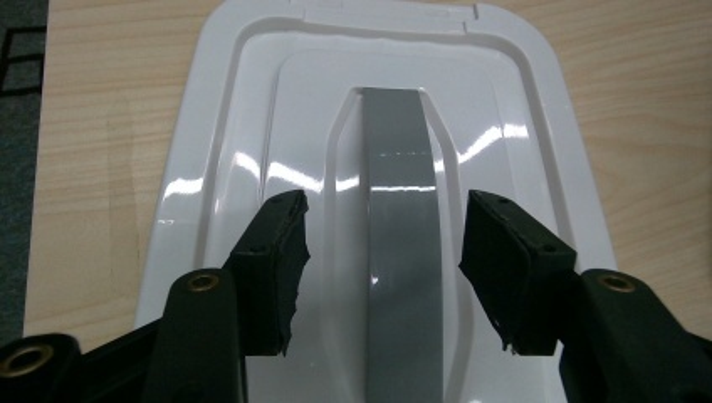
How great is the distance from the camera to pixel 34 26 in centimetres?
89.6

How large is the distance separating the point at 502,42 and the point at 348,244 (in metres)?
0.133

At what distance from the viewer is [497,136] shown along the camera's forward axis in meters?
0.168

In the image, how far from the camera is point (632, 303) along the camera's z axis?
6.2 centimetres

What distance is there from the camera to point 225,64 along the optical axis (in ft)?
0.526

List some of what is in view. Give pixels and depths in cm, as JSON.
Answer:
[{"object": "glossy lid", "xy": [252, 101], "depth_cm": 16.3}]

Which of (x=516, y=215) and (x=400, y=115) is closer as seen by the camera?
(x=516, y=215)

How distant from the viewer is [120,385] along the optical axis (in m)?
0.061

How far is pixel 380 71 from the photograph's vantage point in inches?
6.92

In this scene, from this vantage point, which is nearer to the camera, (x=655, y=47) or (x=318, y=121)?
(x=318, y=121)

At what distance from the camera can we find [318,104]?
16.5cm

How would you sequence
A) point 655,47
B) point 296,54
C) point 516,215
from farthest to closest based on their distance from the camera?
point 655,47, point 296,54, point 516,215

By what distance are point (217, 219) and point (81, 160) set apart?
0.208 feet

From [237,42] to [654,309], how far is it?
175 mm

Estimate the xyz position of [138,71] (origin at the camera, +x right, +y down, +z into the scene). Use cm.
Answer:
(-9.8, -5.9, 16.4)

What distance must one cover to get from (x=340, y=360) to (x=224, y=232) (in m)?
0.063

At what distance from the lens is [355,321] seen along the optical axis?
5.16 inches

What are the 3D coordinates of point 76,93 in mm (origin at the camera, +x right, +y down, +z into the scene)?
(-121, -47, 157)
